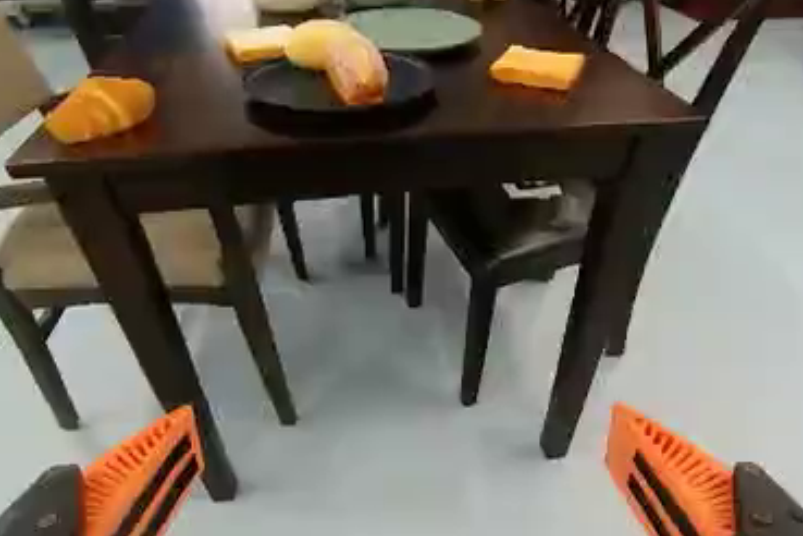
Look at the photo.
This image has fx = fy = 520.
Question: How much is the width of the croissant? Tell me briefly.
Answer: Something like 2.7 inches.

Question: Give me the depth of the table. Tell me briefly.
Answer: Roughly 23.2 inches.

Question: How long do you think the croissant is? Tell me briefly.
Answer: I make the croissant about 4.8 inches.

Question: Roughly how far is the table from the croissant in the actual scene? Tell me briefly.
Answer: The distance is about 6.0 inches.

